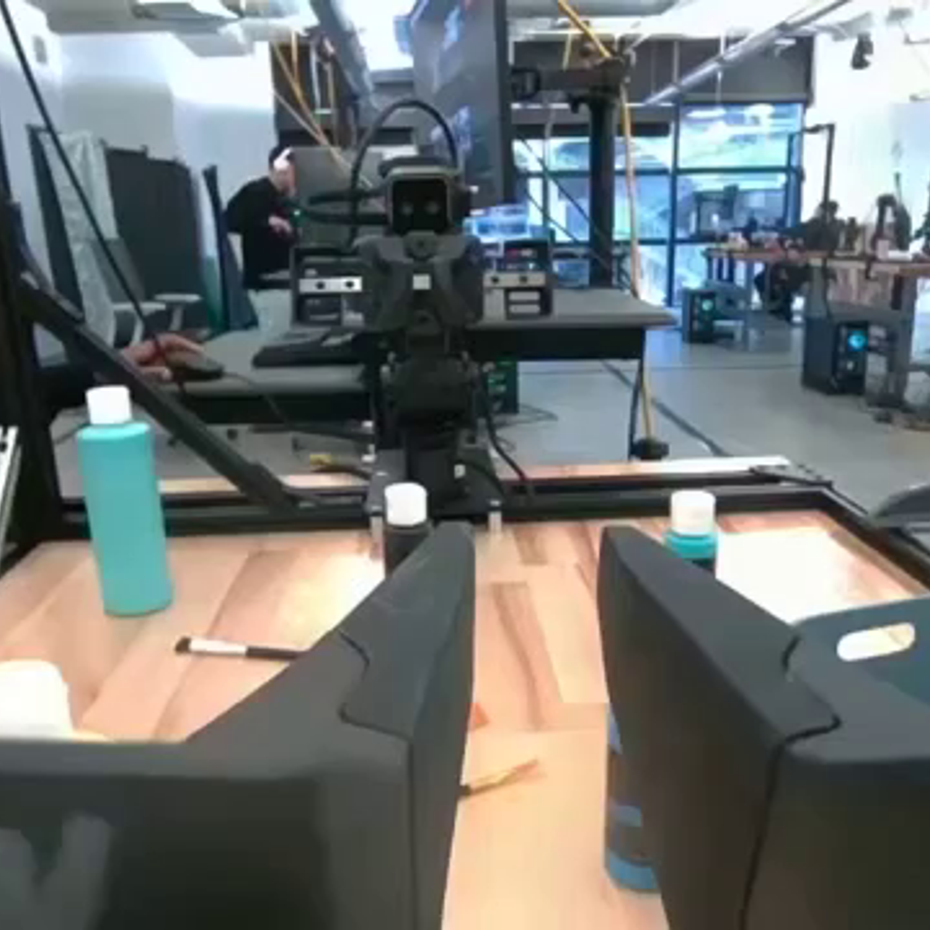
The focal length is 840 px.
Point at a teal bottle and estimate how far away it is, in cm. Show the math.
Location: (117, 440)
Edge pixels: (108, 389), (137, 612)
Size in pixels = sqrt((137 - 108)^2 + (612 - 389)^2) = 225 px
True size: about 15.9 cm
Depth = focal length * true size / size in pixels = 840 * 15.9 / 225 = 59.4 cm
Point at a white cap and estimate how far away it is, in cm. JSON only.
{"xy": [691, 502], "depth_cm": 52.1}
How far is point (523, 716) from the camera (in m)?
0.466
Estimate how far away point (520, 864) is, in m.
0.359
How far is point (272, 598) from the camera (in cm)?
62.4
